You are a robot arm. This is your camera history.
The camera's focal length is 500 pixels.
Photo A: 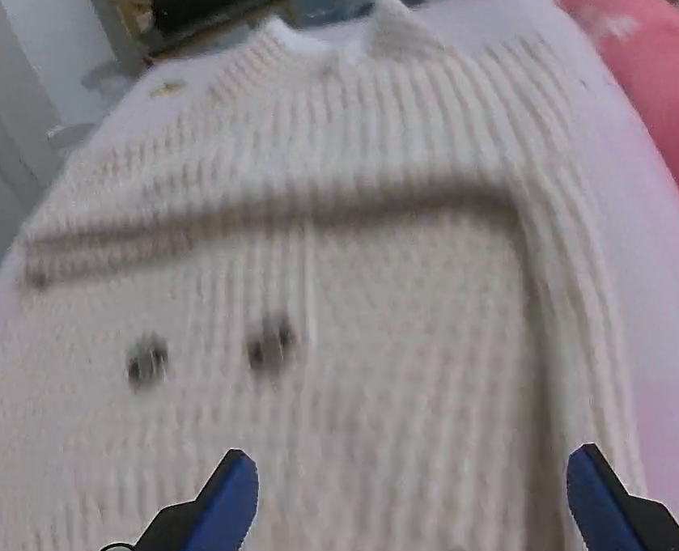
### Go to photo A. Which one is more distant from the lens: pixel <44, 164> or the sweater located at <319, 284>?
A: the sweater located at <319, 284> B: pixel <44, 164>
B

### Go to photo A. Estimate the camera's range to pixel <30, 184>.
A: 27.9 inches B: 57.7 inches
B

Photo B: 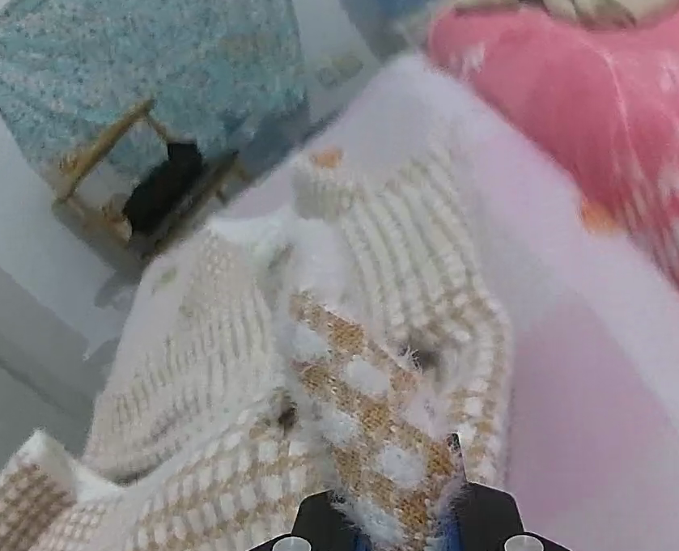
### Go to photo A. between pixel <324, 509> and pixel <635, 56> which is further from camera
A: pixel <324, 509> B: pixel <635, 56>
B

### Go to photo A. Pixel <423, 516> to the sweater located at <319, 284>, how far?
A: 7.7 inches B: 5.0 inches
B

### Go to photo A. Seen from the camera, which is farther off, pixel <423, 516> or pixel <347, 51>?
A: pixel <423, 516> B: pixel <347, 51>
B

